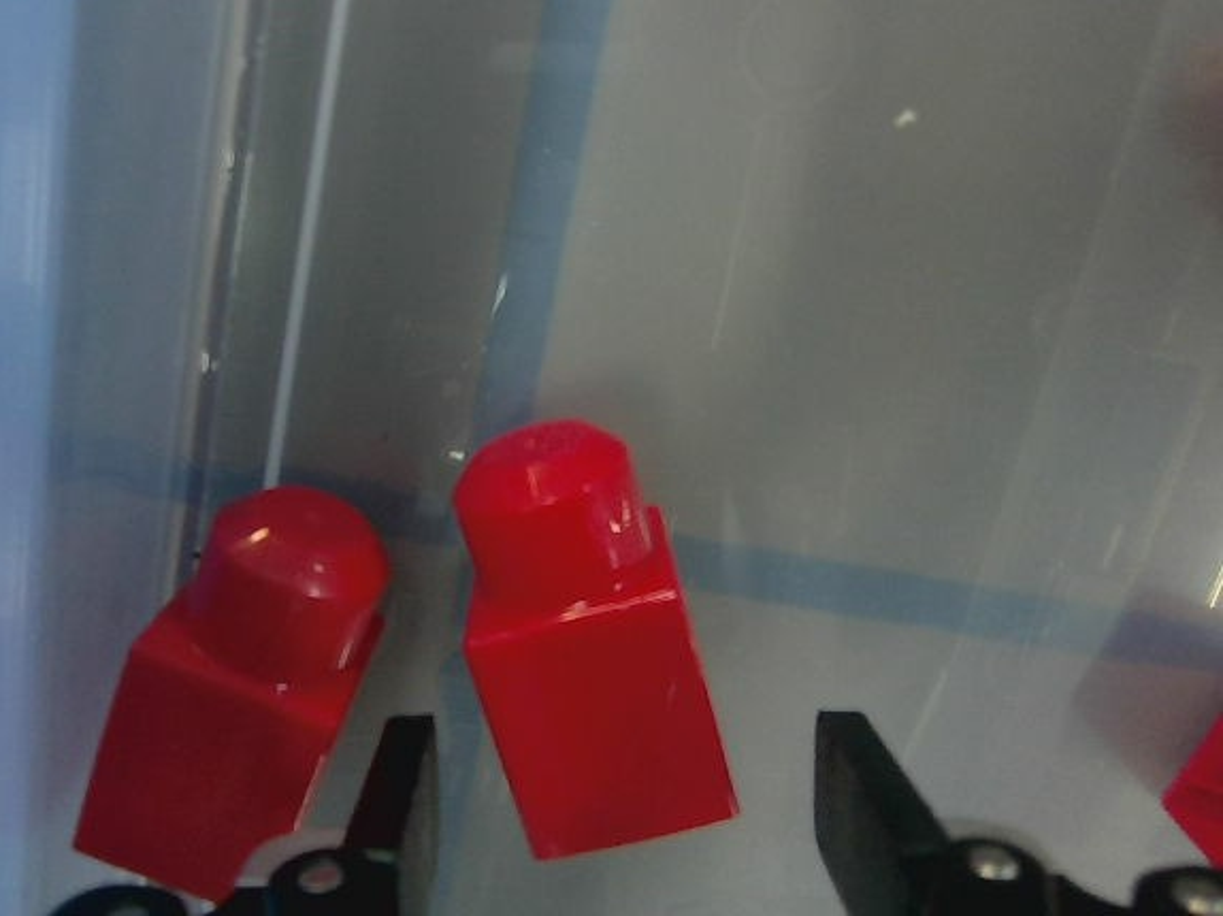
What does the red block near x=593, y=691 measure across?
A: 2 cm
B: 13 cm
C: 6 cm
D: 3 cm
D
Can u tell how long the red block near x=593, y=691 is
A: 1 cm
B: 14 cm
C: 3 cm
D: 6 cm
D
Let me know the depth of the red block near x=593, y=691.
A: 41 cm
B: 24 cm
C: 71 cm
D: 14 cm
D
